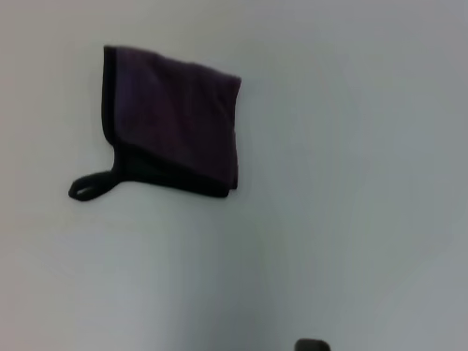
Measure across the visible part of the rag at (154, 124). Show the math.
Physical size: about 11.0 cm
Opposite edges: (153, 185), (156, 54)
Apparent size = sqrt((156 - 153)^2 + (185 - 54)^2) = 131 px
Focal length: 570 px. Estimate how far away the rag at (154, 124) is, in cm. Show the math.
Depth = focal length * physical size / apparent size = 570 * 11.0 / 131 = 47.9 cm
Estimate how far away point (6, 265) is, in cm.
43.5
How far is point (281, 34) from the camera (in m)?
0.52
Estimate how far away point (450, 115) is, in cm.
52.8
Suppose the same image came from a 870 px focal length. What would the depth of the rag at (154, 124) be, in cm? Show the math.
Depth = focal length * physical size / apparent size = 870 * 11.0 / 131 = 73.1 cm
